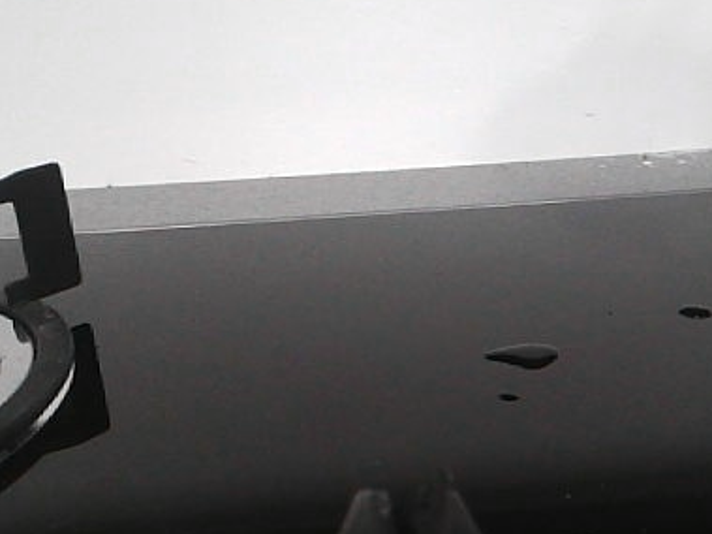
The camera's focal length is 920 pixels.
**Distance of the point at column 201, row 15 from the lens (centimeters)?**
51.9 centimeters

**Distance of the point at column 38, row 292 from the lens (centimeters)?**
36.7 centimeters

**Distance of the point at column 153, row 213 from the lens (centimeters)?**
50.2 centimeters

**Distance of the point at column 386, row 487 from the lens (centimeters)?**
26.0 centimeters

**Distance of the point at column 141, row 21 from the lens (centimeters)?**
51.9 centimeters

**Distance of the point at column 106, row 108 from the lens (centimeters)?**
53.5 centimeters

